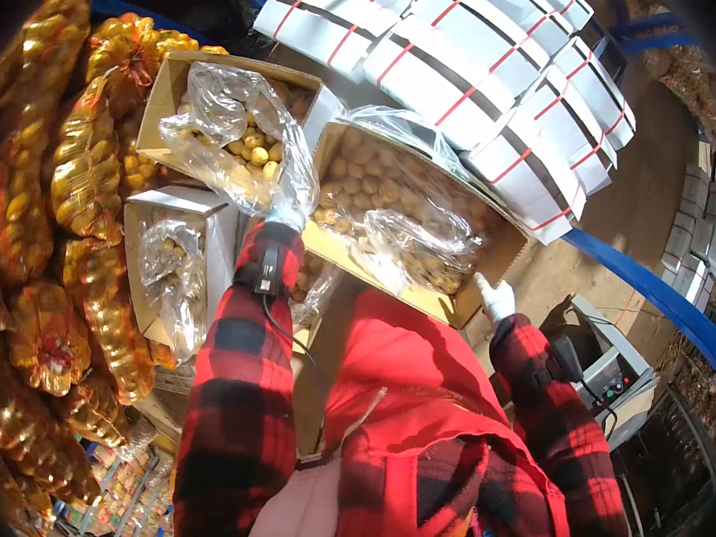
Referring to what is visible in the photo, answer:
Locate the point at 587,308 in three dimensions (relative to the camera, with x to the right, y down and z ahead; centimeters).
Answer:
(116.5, 17.8, 101.9)

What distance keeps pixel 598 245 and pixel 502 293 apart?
54.0cm

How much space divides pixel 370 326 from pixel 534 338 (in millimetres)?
379

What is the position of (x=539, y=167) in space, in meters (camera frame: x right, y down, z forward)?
(0.538, -0.308, 0.646)

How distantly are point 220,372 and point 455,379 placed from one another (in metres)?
0.434

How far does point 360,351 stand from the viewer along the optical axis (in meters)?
0.561

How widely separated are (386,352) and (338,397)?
0.468ft

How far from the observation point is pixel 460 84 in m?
0.595

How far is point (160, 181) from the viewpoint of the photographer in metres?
0.659

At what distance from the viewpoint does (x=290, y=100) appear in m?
0.483

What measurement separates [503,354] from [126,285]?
2.843 ft

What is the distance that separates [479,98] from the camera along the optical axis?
2.008 feet

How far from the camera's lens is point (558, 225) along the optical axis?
28.67 inches

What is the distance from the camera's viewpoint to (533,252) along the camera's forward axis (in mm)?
1181

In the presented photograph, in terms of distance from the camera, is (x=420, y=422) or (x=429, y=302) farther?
(x=429, y=302)

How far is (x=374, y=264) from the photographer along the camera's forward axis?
530 millimetres

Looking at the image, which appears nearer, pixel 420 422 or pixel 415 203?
pixel 420 422

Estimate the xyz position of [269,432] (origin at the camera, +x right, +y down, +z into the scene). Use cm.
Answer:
(-7.6, 14.0, 19.8)

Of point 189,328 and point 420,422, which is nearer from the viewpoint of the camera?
point 420,422

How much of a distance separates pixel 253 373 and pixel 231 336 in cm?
6.0

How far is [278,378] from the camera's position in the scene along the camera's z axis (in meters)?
0.279
